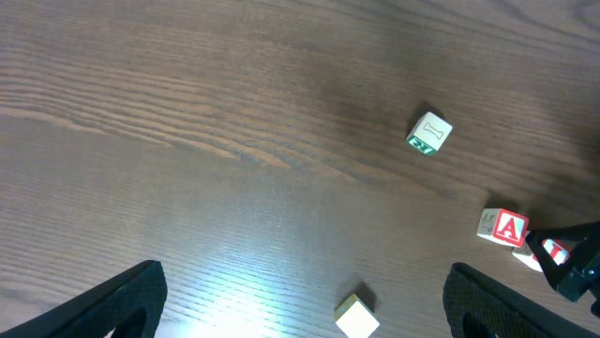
how much further does the gripper need to advance to be level with the gift-picture cube at pixel (502,224) I'd say 0.17 meters.
The gripper must shift which way to line up with the gift-picture cube at pixel (502,224), left or right? Right, as far as I can tell.
